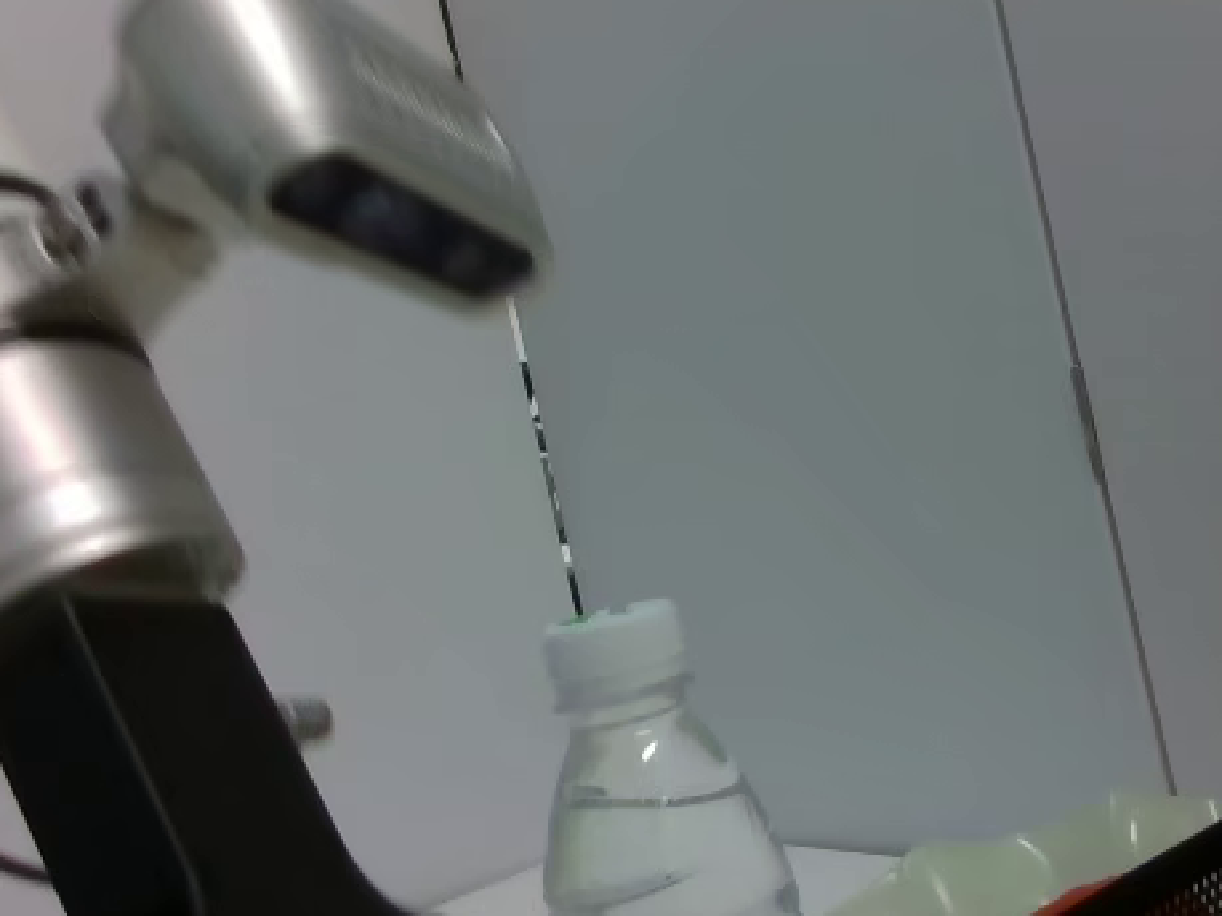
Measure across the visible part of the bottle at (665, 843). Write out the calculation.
Actual span ~ 5.2 cm
Edge pixels: (544, 868), (769, 823)
Span in pixels = sqrt((769 - 544)**2 + (868 - 823)**2) = 229 px
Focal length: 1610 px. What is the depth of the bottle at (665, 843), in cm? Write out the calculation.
Distance from the camera = focal length * actual span / span in pixels = 1610 * 5.2 / 229 = 36.6 cm
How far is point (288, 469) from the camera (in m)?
0.869
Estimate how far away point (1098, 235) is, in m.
0.624
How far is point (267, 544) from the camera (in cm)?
85.8
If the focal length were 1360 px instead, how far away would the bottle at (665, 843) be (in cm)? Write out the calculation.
Distance from the camera = focal length * actual span / span in pixels = 1360 * 5.2 / 229 = 30.9 cm
